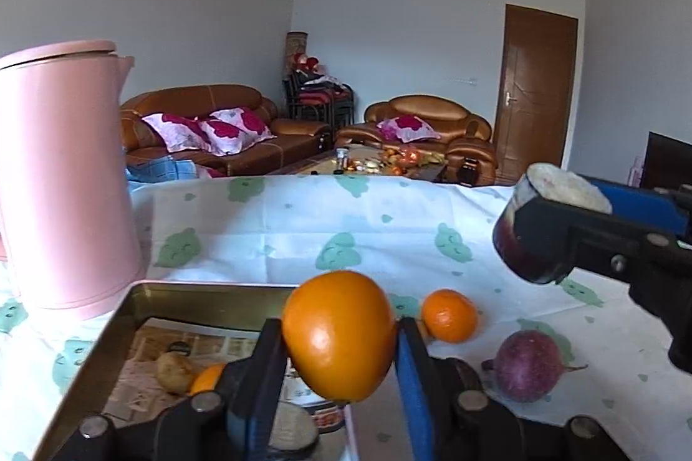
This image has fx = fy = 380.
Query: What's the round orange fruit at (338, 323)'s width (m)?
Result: Looks like 0.032 m.
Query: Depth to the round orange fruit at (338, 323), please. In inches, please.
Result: That's 4.0 in.
